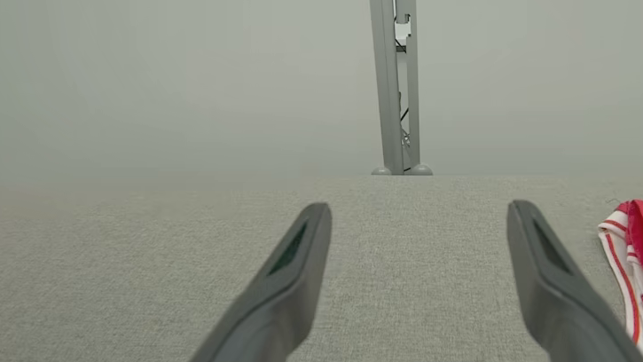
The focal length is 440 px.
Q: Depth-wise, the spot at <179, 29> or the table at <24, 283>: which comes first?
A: The closer one is the table at <24, 283>.
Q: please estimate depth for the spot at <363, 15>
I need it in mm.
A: That's 689mm.
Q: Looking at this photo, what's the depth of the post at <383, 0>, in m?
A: Around 0.675m.
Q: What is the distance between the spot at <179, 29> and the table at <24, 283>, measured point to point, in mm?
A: I get 514mm.
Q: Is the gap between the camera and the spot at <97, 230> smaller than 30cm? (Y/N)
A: N
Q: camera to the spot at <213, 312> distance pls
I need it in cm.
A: Around 31.4cm.
